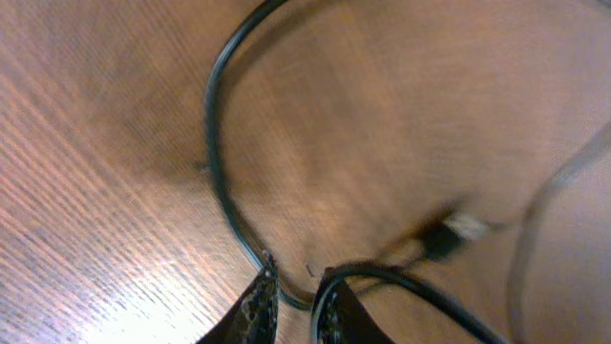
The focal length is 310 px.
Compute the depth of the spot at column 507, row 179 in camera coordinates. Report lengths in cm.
Approximately 16.8 centimetres.
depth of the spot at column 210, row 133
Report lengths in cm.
Approximately 10.2 centimetres.
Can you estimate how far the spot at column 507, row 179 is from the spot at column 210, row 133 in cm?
Approximately 15.7 centimetres.
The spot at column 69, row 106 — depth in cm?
Approximately 8.5 centimetres.
